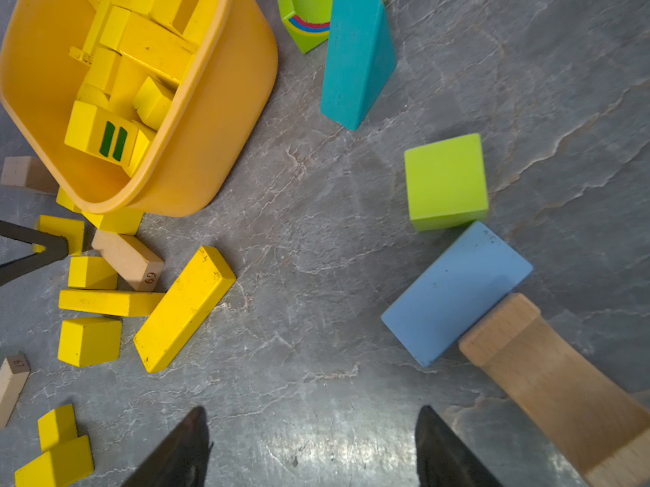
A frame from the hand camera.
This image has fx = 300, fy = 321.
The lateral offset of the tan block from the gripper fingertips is fourteen centimetres left.
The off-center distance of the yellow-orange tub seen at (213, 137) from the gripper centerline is six centimetres left.
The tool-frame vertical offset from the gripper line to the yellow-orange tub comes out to seven centimetres up.
